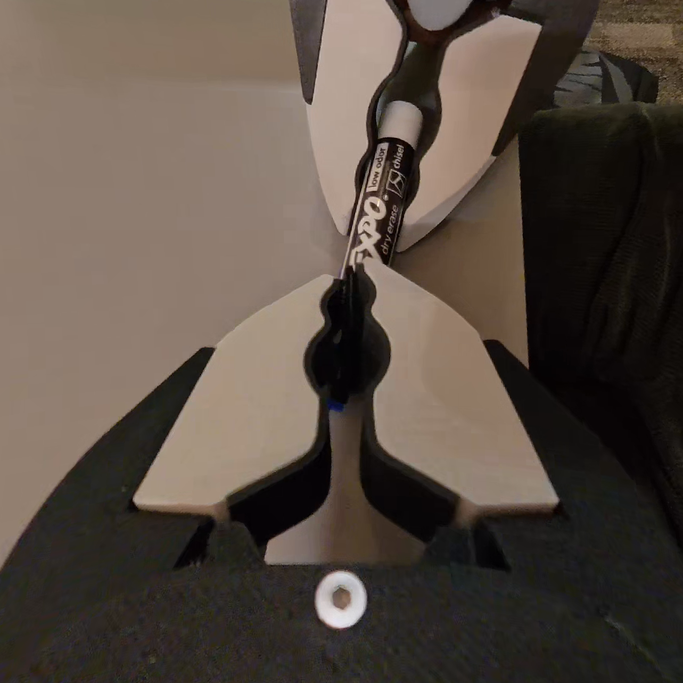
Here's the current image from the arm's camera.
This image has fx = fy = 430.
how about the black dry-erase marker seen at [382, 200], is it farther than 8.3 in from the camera no
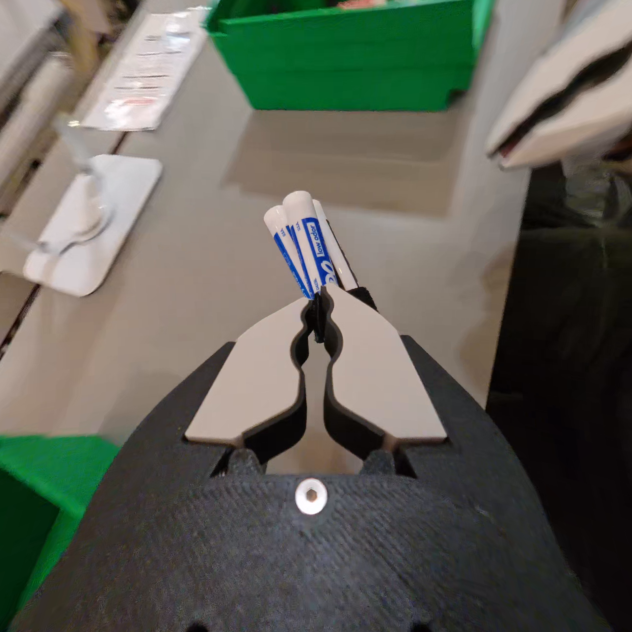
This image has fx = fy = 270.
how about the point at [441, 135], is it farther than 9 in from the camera yes
